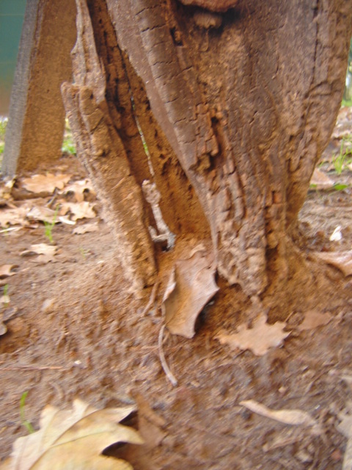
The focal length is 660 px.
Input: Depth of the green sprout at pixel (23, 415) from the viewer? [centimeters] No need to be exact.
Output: 69
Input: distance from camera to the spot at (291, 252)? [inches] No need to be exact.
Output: 29
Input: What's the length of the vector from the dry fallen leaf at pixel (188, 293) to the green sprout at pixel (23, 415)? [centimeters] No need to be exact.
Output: 22
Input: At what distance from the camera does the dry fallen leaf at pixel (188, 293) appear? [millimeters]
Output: 736
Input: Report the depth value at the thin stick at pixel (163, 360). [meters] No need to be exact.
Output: 0.71
